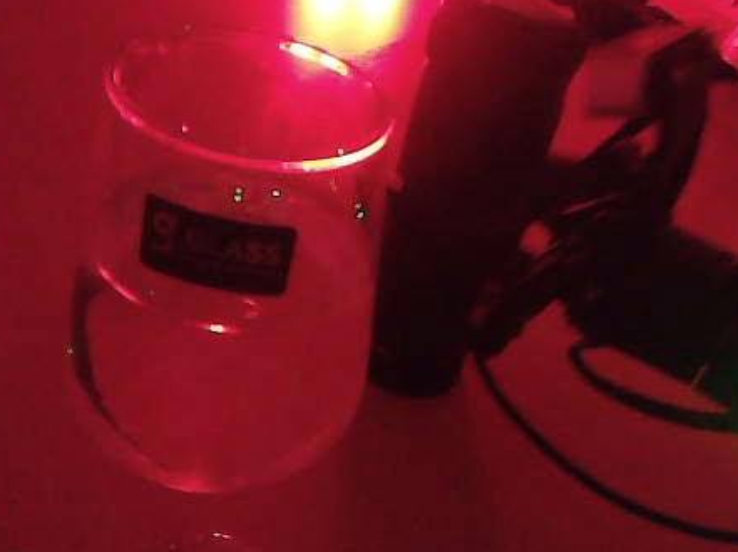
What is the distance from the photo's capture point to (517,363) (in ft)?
1.46

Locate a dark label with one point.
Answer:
(216,243)

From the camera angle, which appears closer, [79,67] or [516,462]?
[516,462]

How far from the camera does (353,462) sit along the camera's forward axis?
37.0 cm

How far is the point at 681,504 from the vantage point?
15.05 inches

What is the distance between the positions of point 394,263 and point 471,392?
0.317 feet

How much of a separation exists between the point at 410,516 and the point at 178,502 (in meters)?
0.10

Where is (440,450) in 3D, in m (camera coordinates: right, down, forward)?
(0.037, 0.089, 0.384)

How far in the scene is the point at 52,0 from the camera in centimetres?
72.6

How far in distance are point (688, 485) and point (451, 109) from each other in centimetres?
23.5

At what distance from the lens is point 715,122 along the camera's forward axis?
0.79 metres

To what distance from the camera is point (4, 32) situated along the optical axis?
66.0cm

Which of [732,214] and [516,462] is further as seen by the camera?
[732,214]

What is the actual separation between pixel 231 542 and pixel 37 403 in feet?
0.39

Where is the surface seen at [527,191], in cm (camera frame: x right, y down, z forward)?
(7.1, -3.8, 33.8)

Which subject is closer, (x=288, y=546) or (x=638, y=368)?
(x=288, y=546)

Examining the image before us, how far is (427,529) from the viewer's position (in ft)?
1.14

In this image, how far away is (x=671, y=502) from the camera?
0.38 m
